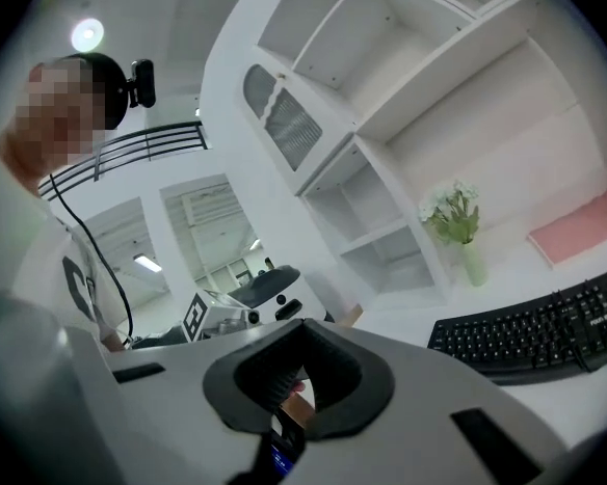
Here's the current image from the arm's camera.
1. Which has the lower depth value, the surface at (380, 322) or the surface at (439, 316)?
surface at (439, 316)
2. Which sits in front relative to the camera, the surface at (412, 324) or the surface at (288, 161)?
surface at (412, 324)
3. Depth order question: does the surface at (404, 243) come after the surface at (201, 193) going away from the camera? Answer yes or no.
no
